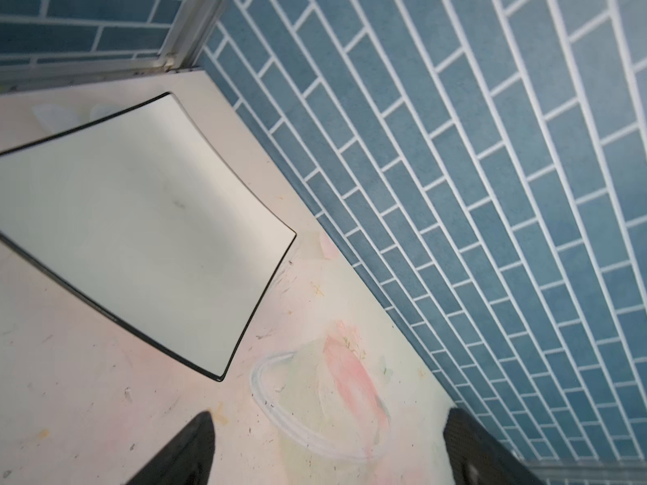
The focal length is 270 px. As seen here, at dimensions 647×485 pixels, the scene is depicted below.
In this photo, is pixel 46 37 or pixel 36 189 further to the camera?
pixel 46 37

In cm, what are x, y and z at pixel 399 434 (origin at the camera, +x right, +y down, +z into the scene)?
(12.7, 29.9, 42.7)

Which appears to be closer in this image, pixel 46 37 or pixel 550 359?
pixel 46 37

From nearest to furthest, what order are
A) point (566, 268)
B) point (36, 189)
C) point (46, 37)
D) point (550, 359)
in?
point (36, 189), point (46, 37), point (566, 268), point (550, 359)

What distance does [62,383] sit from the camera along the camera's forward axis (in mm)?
182

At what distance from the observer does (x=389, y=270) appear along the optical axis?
542mm

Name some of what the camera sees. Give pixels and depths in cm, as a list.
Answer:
- square plate [119, 218]: 25.5 cm

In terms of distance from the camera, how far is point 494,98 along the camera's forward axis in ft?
1.187

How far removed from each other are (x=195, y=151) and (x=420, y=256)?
1.298ft

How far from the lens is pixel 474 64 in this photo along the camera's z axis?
0.353 meters

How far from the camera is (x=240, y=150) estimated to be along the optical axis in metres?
0.420

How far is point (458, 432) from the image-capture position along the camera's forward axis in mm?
79

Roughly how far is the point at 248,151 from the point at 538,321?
588 mm

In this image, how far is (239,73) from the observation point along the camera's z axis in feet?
1.466

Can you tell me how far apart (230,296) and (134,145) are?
0.177 metres

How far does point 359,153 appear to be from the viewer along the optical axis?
450 millimetres

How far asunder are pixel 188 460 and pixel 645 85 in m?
0.516

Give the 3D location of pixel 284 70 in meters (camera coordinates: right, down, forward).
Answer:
(-0.057, -0.236, 0.425)
